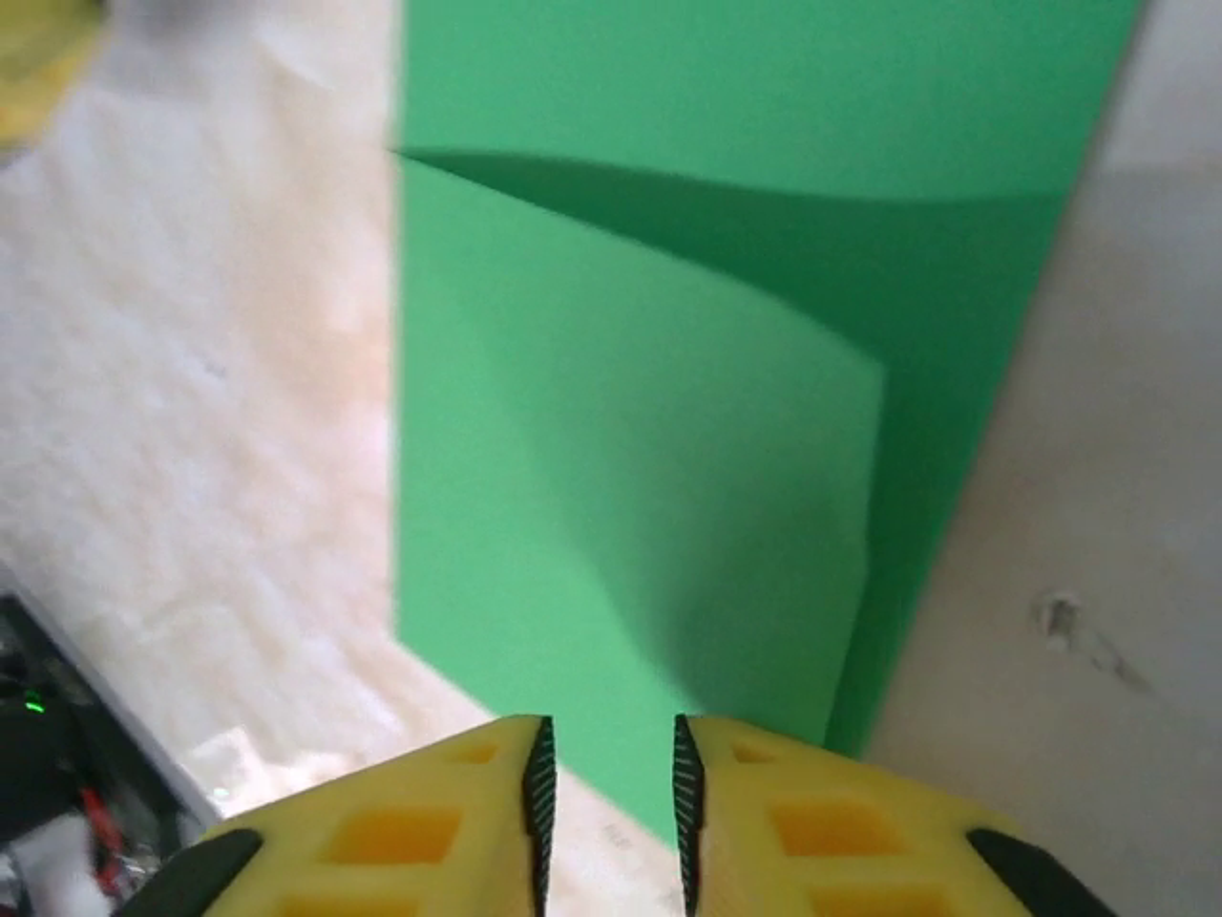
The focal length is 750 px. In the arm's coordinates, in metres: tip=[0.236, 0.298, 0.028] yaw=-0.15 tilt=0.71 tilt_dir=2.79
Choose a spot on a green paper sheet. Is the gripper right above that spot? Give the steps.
Green paper sheet: pixel (728, 243)
Going straight down, the gripper lands at: (702, 681)
Offset right in the picture ≈ 0.001 m
Offset up in the picture ≈ 0.060 m
Picture right, in the arm's axes = (cos(yaw), sin(yaw)) = (cos(-0.15), sin(-0.15)) = (0.989, -0.149)
Picture up, in the arm's axes = (-sin(yaw), cos(yaw)) = (0.149, 0.989)
Move = offset right × picture right + offset up × picture up = 0.001 × (0.989, -0.149) + 0.060 × (0.149, 0.989) = (0.010, 0.059) m
Target = tip + move = (0.236, 0.298) + (0.010, 0.059) = (0.246, 0.357) m
Length of the move = √(0.010² + 0.059²) = 0.060 m
Lined up (within 0.02 m)? 0.060 ≥ 0.02, so no
